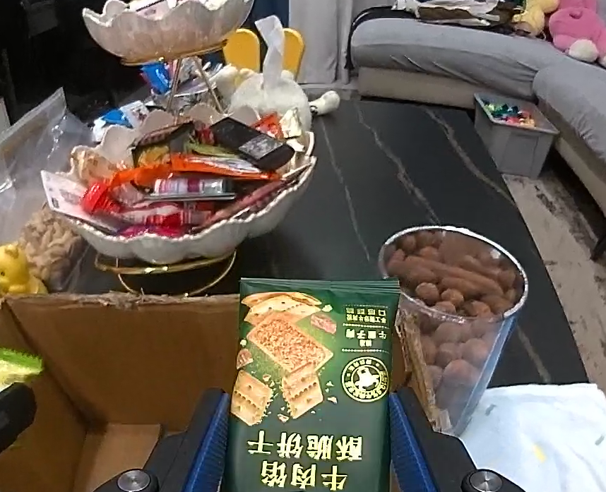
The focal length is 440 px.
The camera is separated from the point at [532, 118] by 1.438 metres.
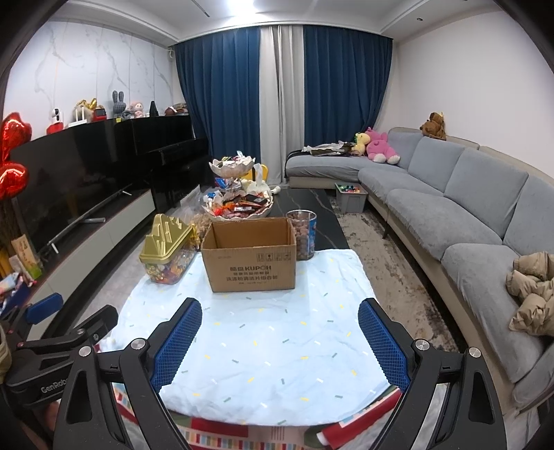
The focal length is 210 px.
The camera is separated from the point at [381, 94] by 2.208 metres.
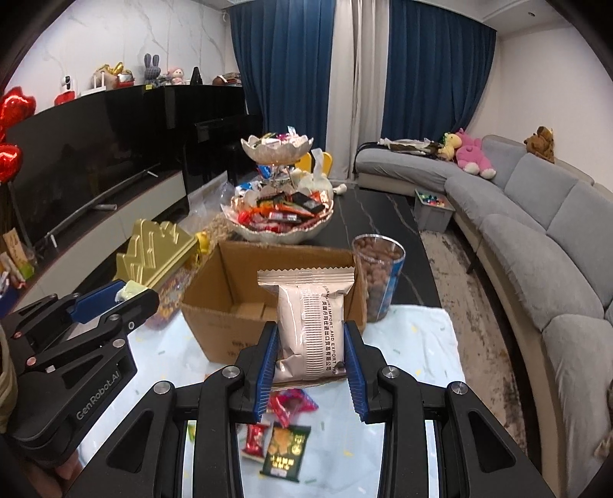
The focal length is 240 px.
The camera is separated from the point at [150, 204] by 1.254 metres.
